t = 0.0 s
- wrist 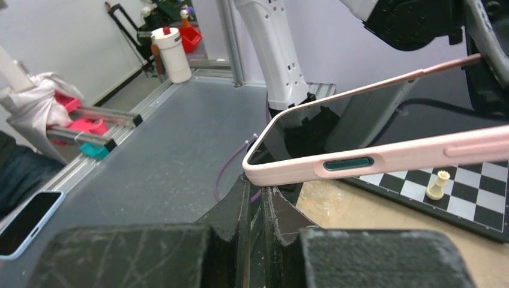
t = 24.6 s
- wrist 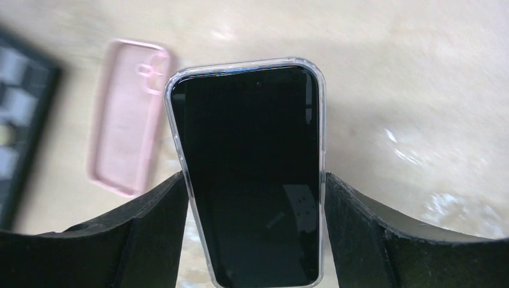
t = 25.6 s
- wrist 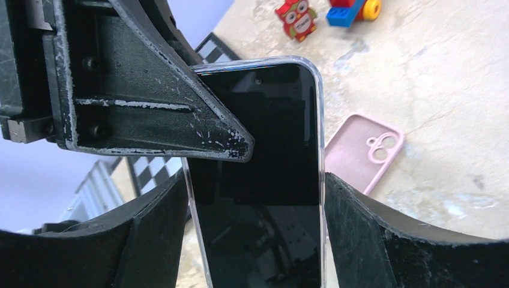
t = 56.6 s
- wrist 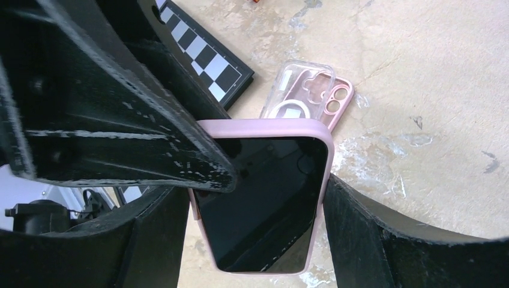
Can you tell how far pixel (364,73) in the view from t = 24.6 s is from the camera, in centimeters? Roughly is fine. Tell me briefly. It's roughly 20 centimetres from the lens.
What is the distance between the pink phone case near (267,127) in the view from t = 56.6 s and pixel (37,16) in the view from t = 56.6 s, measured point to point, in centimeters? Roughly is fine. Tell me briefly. Just about 8 centimetres.
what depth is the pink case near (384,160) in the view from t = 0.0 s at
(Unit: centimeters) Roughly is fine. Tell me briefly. Looks like 10 centimetres.
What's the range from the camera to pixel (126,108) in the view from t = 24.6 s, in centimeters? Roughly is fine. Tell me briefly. The camera is 27 centimetres from pixel (126,108) in the view from t = 24.6 s.
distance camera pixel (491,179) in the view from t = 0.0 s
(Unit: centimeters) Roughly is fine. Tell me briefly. The camera is 44 centimetres from pixel (491,179) in the view from t = 0.0 s.
